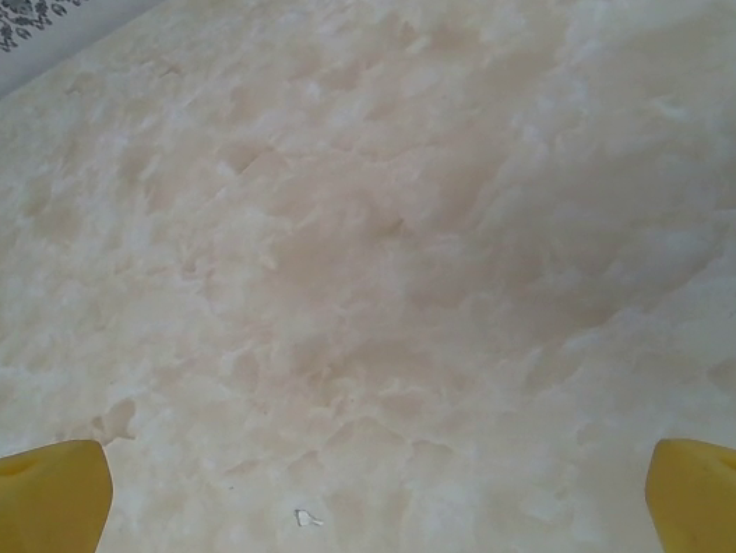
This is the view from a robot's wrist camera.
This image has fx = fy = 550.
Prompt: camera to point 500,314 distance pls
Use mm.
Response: It's 254 mm away.

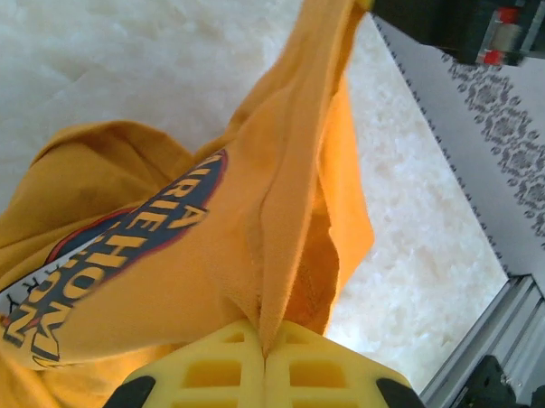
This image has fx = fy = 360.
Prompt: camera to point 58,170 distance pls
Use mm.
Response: It's 254 mm away.

